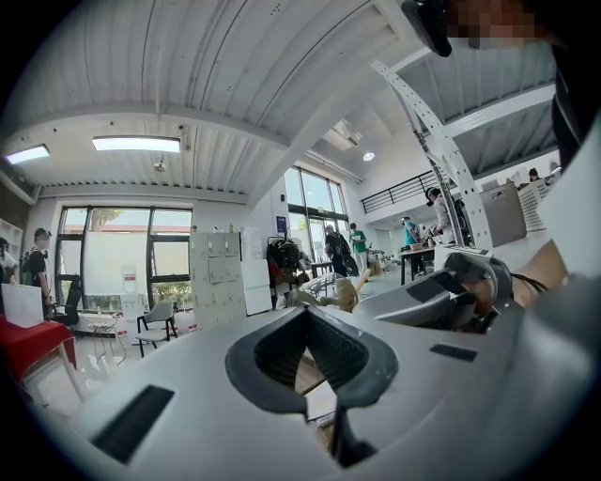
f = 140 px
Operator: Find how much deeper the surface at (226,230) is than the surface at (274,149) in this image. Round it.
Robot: 2 feet
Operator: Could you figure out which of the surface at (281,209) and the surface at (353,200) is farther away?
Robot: the surface at (353,200)
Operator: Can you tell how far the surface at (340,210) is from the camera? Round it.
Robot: 21 feet
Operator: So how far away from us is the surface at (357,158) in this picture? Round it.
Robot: 20 feet
